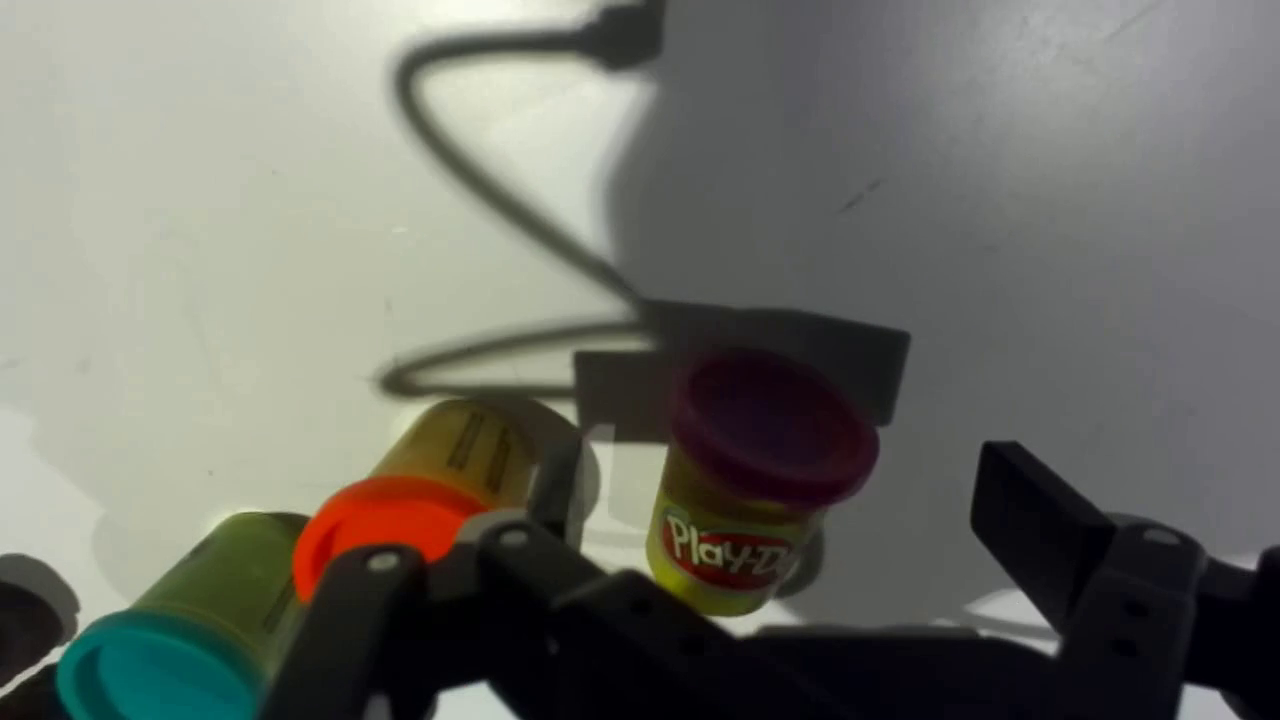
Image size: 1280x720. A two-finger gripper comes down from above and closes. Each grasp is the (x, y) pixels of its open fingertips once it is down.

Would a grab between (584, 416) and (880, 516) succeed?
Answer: Yes

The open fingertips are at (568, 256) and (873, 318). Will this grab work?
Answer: No

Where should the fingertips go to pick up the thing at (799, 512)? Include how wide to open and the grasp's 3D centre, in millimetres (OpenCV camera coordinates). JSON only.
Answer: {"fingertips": [[587, 482], [908, 468]], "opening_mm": 82, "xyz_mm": [26, 29, 188]}

